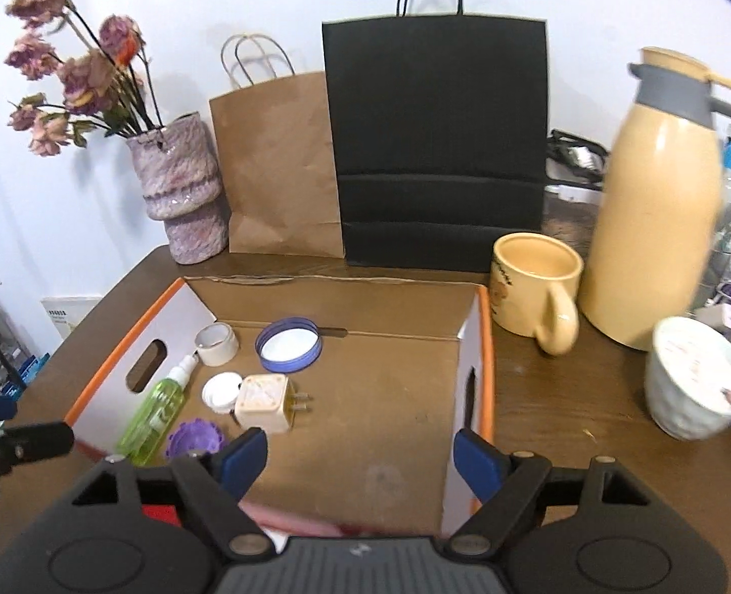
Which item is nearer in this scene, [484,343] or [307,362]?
[484,343]

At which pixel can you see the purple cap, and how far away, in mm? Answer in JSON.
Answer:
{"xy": [194, 436], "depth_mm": 272}

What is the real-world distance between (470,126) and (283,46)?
11.81 inches

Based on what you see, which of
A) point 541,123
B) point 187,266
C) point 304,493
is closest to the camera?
point 304,493

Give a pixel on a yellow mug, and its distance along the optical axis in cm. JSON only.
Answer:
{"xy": [538, 284], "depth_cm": 32.6}

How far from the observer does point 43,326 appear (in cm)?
107.4

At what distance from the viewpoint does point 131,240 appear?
2.409ft

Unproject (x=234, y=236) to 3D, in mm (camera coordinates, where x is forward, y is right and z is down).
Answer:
(585, -212, -103)

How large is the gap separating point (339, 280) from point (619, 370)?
11.73 inches

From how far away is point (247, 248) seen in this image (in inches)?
22.85

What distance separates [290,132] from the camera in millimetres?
472

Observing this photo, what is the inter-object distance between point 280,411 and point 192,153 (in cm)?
42.3

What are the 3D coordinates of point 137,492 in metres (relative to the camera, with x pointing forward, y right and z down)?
(0.064, -0.051, 0.042)

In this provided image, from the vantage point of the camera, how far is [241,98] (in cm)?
47.1

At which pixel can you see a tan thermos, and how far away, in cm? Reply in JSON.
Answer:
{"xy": [664, 203], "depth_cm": 25.1}

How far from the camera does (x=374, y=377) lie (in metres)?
0.340

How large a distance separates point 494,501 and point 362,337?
322 millimetres

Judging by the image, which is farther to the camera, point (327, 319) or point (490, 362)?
point (327, 319)

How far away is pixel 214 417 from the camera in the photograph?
315 millimetres

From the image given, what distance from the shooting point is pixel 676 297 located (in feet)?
0.931

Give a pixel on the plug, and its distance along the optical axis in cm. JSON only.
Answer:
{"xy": [265, 403], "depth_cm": 28.4}

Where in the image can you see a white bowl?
(694, 380)
